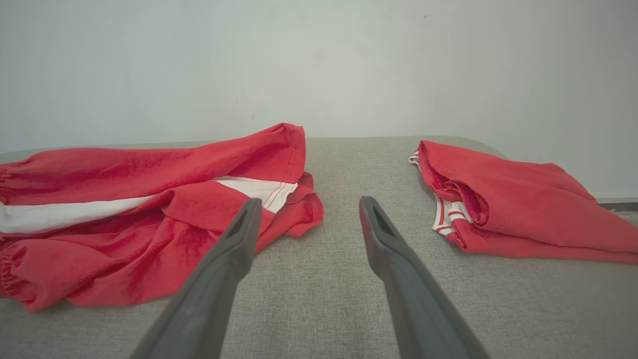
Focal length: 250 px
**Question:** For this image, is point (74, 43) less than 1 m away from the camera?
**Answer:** yes

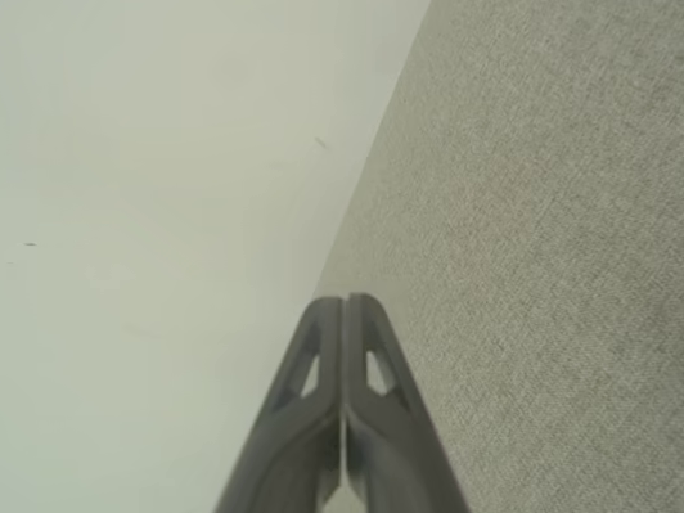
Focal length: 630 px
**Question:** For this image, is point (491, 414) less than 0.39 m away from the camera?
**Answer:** yes

